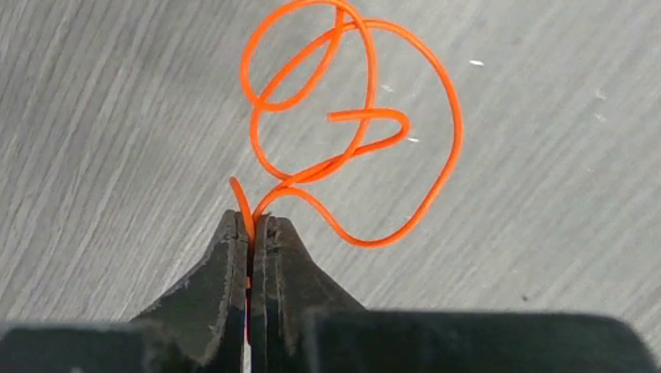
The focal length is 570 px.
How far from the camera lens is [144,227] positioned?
213 mm

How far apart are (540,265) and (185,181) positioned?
151mm

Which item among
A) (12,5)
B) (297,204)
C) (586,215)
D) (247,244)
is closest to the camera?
(247,244)

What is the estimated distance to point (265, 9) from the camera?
18.2 cm

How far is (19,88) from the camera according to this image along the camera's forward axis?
18.1 centimetres

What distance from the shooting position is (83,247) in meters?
0.213

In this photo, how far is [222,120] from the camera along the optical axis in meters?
0.198

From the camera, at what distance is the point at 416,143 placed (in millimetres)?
214

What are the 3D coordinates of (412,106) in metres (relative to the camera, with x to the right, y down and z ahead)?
(0.029, -0.029, 0.207)

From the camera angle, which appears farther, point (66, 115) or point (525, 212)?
point (525, 212)

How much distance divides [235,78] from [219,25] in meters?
0.019

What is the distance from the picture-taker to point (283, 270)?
10.1 cm

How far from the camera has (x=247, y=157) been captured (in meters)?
0.206

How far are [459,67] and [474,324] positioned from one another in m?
0.178

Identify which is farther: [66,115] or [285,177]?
[285,177]

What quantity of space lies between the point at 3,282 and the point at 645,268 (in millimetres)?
267

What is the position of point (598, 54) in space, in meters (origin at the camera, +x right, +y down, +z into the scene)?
(0.094, -0.047, 0.208)

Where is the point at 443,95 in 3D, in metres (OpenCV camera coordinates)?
(0.040, -0.033, 0.206)

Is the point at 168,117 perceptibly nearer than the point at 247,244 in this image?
No

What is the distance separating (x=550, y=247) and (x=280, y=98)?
0.130 metres

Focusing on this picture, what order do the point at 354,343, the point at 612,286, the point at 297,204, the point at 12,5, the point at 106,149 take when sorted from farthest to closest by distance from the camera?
1. the point at 612,286
2. the point at 297,204
3. the point at 106,149
4. the point at 12,5
5. the point at 354,343

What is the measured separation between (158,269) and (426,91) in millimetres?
123

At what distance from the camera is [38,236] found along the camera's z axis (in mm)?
208
